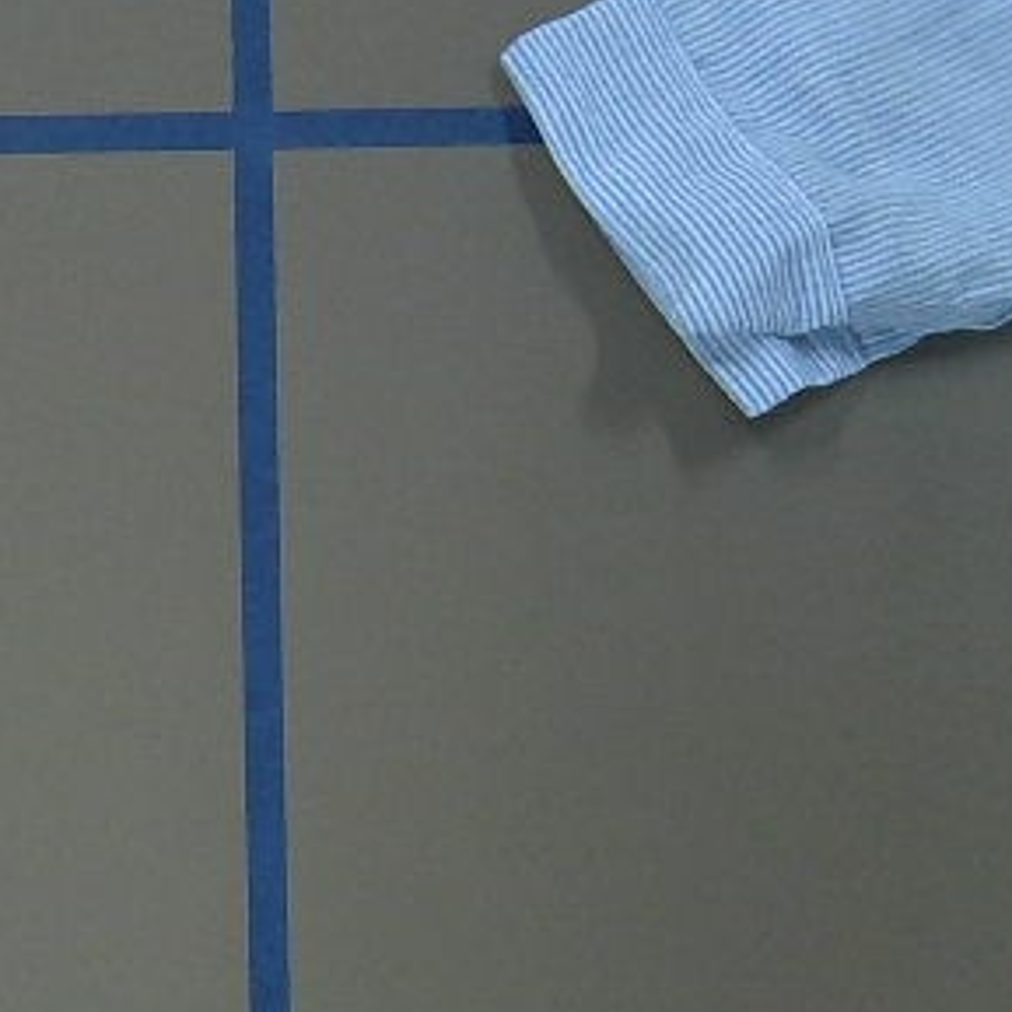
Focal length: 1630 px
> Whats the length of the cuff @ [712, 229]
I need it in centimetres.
Maybe 11.2 centimetres.
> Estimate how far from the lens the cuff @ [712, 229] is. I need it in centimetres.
39.6 centimetres.
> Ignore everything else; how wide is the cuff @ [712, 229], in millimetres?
Approximately 43 millimetres.
